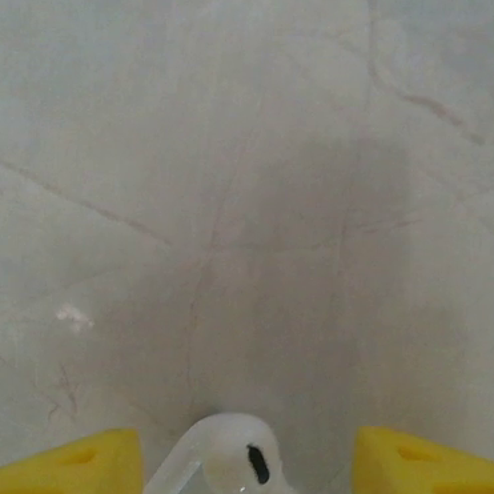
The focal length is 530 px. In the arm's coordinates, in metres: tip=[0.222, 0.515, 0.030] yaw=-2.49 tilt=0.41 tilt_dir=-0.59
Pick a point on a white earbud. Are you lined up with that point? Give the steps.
White earbud: at (235, 445)
Spot straight below the gripper: (249, 439)
Error right in the picture ≈ -0.003 m
Error up in the picture ≈ -0.001 m
Picture right, in the arm's axes = (cos(yaw), sin(yaw)) = (cos(-2.49), sin(-2.49)) = (-0.795, -0.606)
Picture up, in the arm's axes = (-sin(yaw), cos(yaw)) = (0.606, -0.795)
Move = error right × picture right + error up × picture up = -0.003 × (-0.795, -0.606) + (-0.001) × (0.606, -0.795) = (0.002, 0.003) m
Target = tip + move = (0.222, 0.515) + (0.002, 0.003) = (0.224, 0.518) m
Distance to move = √(0.002² + 0.003²) = 0.004 m
Lined up (within 0.02 m)? 0.004 < 0.02, so yes
